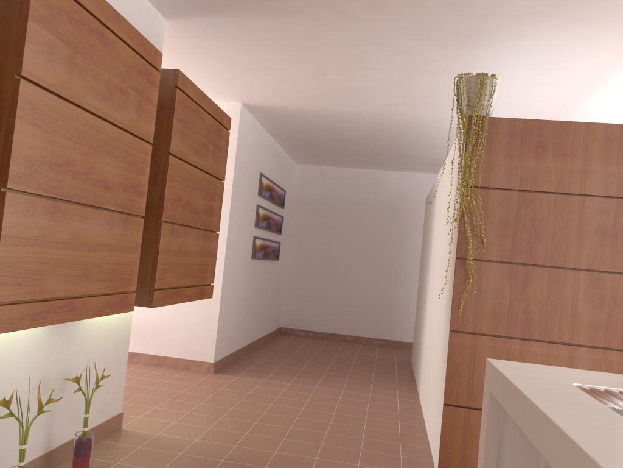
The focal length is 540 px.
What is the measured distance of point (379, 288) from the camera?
25.2ft

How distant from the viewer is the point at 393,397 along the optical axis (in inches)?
184

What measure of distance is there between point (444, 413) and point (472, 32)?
7.04 ft

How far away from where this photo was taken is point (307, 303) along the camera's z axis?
7.83 m

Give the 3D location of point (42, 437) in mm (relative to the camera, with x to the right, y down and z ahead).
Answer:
(-1236, 937, 2483)

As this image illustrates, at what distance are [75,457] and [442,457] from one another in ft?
6.09

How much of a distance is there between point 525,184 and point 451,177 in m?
0.77

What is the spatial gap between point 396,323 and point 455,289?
477cm

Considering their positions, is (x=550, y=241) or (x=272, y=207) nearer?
(x=550, y=241)

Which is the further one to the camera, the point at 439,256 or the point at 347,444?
the point at 439,256

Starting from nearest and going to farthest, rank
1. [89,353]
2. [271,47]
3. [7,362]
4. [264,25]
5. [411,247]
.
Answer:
[7,362] < [89,353] < [264,25] < [271,47] < [411,247]

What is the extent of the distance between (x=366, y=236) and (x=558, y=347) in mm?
4951

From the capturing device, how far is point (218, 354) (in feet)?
16.5

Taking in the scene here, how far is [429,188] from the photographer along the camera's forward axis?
302 inches

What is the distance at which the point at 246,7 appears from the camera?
10.0 feet

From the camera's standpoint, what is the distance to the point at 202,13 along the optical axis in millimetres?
3197

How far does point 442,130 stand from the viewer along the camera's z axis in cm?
527

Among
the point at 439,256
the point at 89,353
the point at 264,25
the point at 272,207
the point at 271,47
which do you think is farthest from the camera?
the point at 272,207

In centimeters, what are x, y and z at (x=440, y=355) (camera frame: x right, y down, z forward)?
(79, 74, 331)

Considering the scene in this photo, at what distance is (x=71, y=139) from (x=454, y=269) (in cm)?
206

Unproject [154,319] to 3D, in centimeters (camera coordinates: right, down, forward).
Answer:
(-145, 79, 501)

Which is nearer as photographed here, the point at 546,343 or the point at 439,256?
the point at 546,343

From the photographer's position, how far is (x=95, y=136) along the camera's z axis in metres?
2.03
